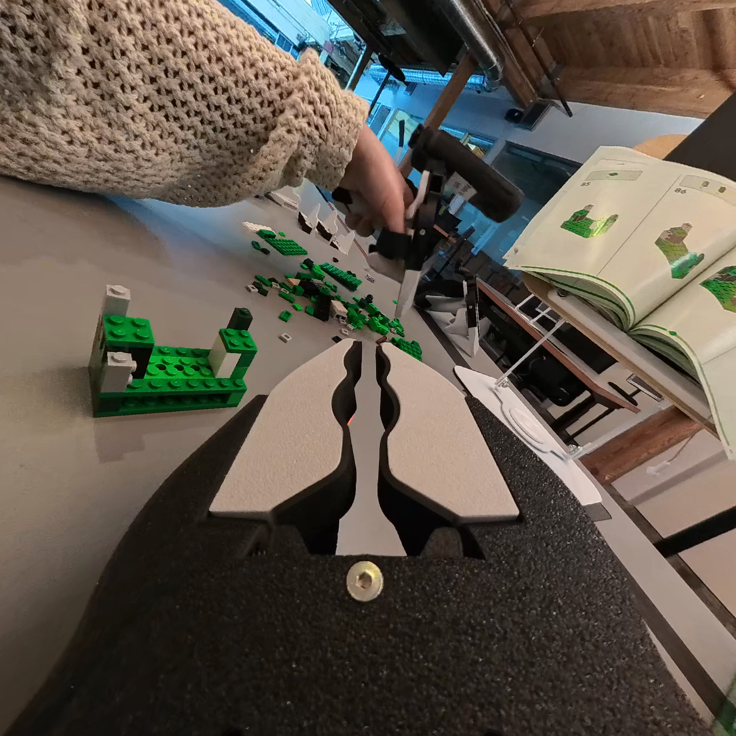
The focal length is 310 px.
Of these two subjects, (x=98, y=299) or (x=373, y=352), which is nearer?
(x=98, y=299)

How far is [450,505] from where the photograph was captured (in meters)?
0.065

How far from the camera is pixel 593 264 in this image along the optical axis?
322 millimetres

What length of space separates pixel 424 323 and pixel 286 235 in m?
0.275

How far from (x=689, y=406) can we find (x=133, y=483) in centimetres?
47.4

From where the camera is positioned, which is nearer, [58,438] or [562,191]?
[58,438]

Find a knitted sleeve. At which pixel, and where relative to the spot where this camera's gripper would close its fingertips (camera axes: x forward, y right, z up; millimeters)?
(159, 99), offset (63, -139, 169)

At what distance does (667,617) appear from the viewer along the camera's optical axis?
0.960ft

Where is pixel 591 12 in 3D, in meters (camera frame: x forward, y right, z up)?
(2.961, 2.141, 3.413)

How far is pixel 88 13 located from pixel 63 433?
0.757ft

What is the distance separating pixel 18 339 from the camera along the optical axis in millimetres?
141

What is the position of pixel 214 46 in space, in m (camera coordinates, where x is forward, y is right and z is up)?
(0.204, -0.101, 0.212)

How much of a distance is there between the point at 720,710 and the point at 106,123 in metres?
0.609

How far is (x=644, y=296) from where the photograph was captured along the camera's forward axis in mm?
313

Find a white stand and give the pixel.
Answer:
(525, 430)

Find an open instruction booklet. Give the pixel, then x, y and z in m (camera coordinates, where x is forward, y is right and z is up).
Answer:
(637, 247), at (0.316, 0.276, 0.124)

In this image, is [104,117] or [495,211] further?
[495,211]

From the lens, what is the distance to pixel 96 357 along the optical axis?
13.6cm

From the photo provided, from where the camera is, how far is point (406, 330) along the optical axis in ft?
1.558

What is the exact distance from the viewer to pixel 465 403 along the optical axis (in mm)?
92
